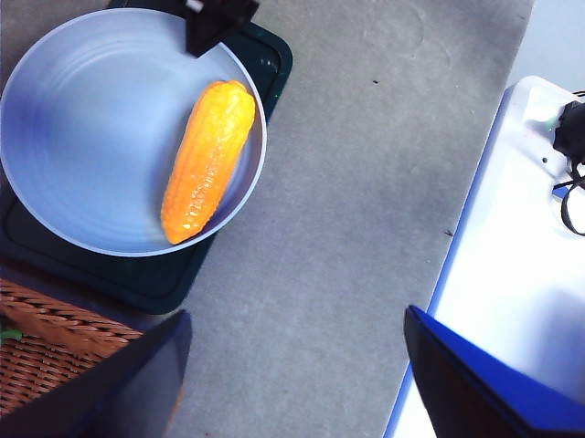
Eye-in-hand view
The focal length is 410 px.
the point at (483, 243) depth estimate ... 40.7 cm
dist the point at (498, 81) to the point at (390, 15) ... 13.1 cm
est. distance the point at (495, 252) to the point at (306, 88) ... 24.4 cm
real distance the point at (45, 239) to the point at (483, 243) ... 39.1 cm
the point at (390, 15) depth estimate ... 41.9 cm
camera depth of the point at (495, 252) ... 40.8 cm
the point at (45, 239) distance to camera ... 33.6 cm
